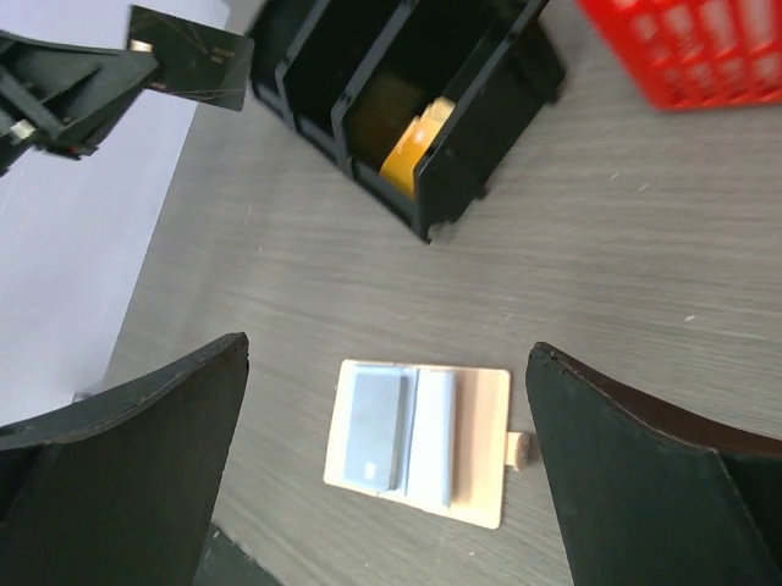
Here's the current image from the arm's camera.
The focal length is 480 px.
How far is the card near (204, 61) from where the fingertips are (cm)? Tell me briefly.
The gap between the jaw tips and the card near (204, 61) is about 31 cm.

